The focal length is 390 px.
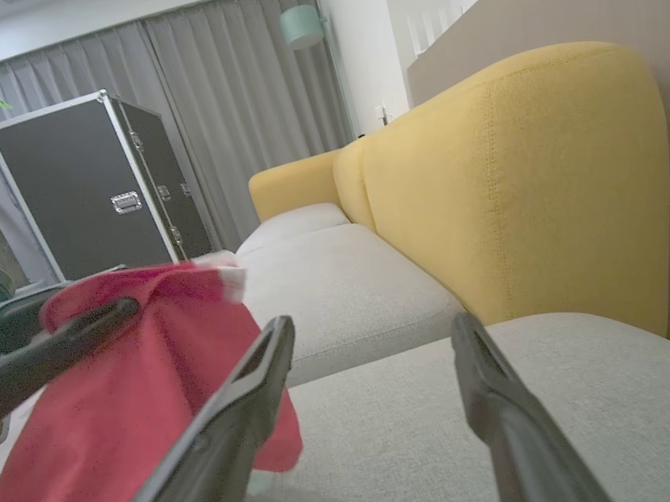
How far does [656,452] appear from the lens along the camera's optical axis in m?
0.219

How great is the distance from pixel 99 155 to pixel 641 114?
2.629 m

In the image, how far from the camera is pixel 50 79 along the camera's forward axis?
335.3 cm

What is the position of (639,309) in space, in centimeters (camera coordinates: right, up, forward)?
(48.6, -9.1, 57.1)

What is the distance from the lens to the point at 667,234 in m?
0.554

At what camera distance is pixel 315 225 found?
1.857 metres

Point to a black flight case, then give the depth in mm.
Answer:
(92, 194), 2448 mm

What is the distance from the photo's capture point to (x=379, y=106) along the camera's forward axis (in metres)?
2.292

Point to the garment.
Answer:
[122,423]

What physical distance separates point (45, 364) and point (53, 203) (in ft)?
8.930

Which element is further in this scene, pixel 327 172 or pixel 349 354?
pixel 327 172

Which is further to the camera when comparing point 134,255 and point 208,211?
point 208,211

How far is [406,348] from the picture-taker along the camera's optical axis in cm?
60.7

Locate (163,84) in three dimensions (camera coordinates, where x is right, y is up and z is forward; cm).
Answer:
(-138.5, 133.9, 342.0)

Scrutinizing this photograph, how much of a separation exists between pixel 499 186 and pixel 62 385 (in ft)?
1.718

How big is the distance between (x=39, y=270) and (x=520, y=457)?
4.242 m

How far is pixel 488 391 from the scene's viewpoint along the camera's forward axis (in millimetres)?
79

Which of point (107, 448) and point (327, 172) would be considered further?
point (327, 172)

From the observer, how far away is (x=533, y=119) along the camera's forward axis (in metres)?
0.514

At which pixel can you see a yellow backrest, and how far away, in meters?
[518,186], 0.527 meters
